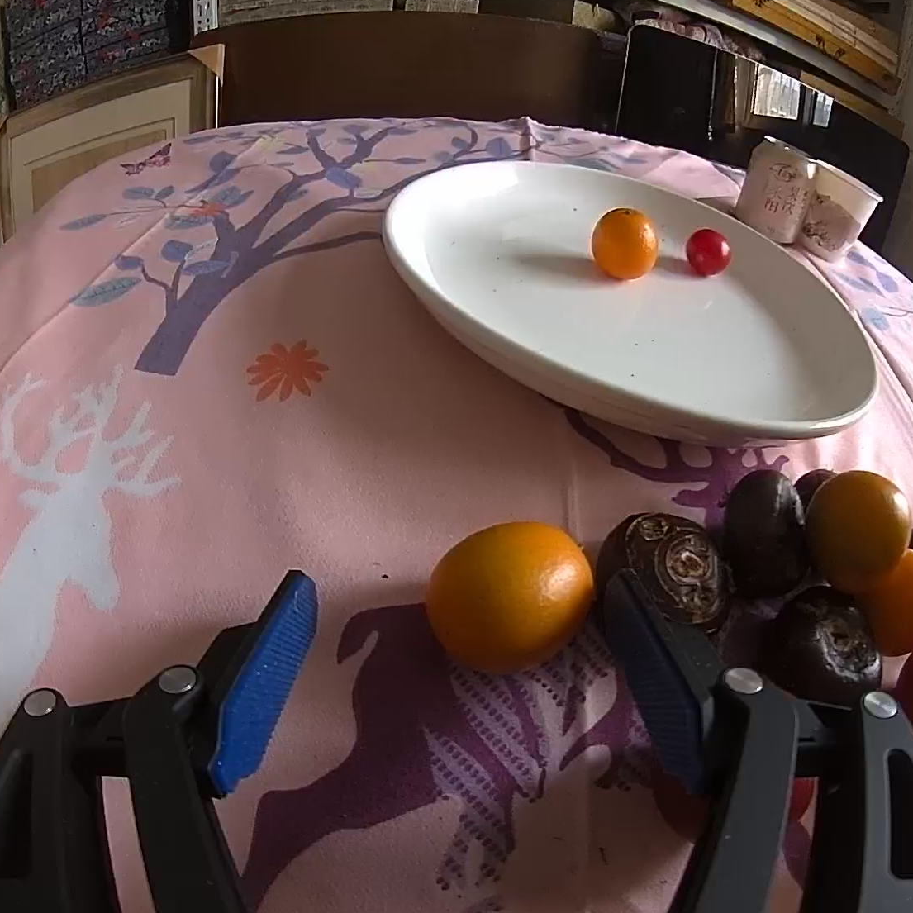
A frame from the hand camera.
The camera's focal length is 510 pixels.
Which sits in front relative to the camera, the paper cup @ (839,211) or the white oval plate @ (715,372)? -> the white oval plate
depth check: the red cherry tomato @ (708,252) vs the large orange @ (510,595), which is farther -> the red cherry tomato
Not the length, the width: how wide is the large orange @ (510,595)? -> about 4.0 centimeters
